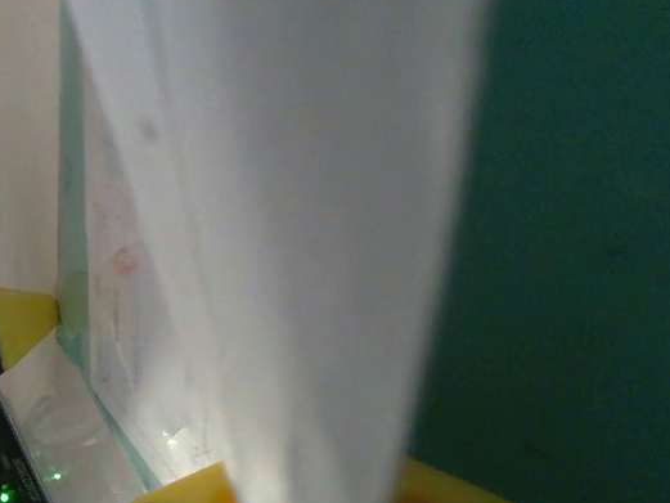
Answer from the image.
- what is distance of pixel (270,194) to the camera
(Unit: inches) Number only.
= 5.0
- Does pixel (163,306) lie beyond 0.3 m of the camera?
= No
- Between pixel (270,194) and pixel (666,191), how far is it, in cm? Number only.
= 8.4
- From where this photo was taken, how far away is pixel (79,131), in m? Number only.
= 0.198
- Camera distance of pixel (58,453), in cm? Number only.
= 28.7
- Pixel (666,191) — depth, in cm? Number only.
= 6.6
